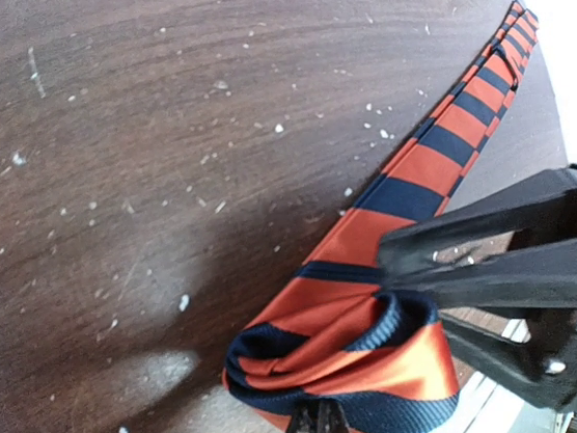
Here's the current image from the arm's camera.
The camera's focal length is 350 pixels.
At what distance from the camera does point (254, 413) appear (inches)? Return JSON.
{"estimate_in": 4.7}
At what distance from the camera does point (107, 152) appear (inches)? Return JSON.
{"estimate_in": 3.8}
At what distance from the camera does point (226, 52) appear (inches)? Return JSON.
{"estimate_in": 4.7}
